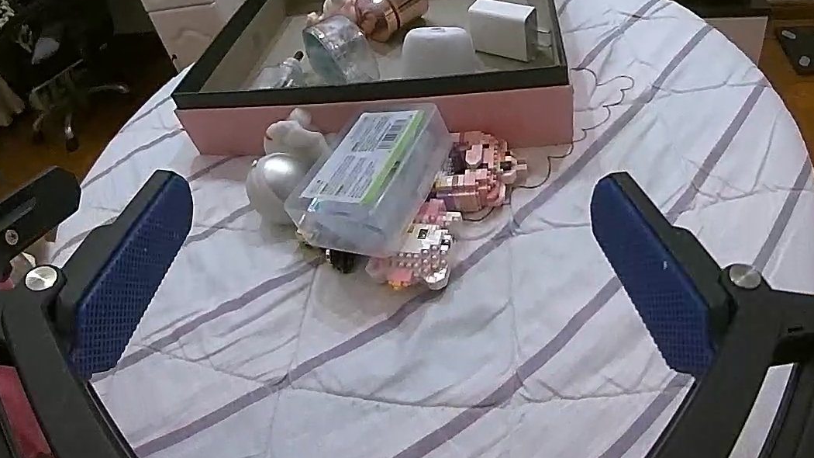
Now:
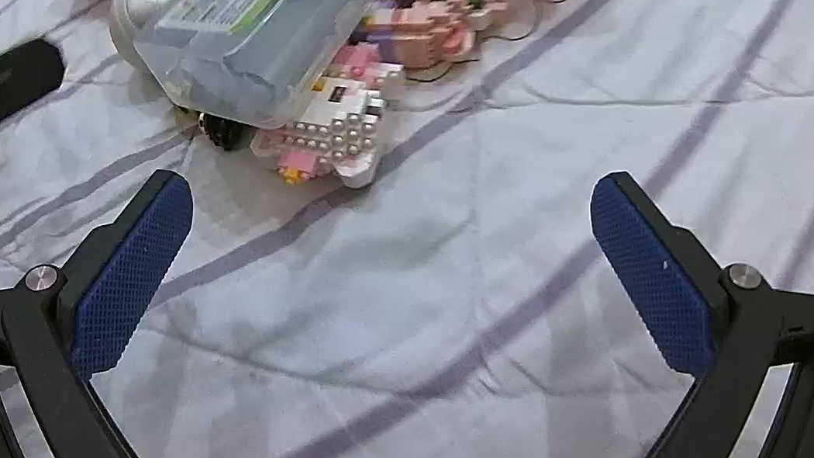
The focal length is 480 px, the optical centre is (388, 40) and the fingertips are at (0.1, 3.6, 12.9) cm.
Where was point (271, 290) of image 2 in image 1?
[386, 356]
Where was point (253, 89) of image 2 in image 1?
[371, 235]
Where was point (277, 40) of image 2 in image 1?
[386, 204]
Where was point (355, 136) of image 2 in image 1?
[435, 258]
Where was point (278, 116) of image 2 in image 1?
[387, 250]
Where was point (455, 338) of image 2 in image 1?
[503, 372]
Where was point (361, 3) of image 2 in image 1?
[432, 174]
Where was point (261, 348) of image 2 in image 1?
[382, 390]
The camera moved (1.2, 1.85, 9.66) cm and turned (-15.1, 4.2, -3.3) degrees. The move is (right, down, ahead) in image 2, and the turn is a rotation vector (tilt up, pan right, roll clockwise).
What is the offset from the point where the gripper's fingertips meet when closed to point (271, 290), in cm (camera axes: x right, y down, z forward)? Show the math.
In image 1: (386, 356)
Lens distortion: too large to triangulate
Depth by eye ~ 12.8 cm
Right of the camera ~ -3.5 cm
Down from the camera ~ 7.6 cm
Offset = (right, down, depth) - fingertips = (-3.5, 7.6, 12.8) - (0.1, 3.6, 12.9) = (-3.6, 4.0, -0.1) cm
If I closed now, would that point be between the fingertips? no
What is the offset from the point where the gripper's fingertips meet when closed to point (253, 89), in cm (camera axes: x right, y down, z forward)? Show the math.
In image 1: (371, 235)
Lens distortion: small
Corrected for the turn = (371, 235) rotated by (15.1, -4.2, 3.3) degrees = (331, 98)
Shift in x = 331 - 253 = 78 px
Pixels from centre = 331 - 388 = -57 px
Depth = (focal length * move right - pixels from centre * move ahead) / shift = (480 * 1.2 - (-57) * 9.66) / 78 = (576 - (-550.62)) / 78 = 1126.62 / 78 = 14.4 cm
Right of the camera = (x - centre x) * depth / focal length = (253 - 388) * 14.4 / 480 = -4.0 cm
Down from the camera = (y - centre y) * depth / focal length = (89 - 40) * 14.4 / 480 = 1.5 cm
Offset = (right, down, depth) - fingertips = (-4.0, 1.5, 14.4) - (0.1, 3.6, 12.9) = (-4.1, -2.1, 1.5) cm
If I closed now, would that point be between the fingertips? no
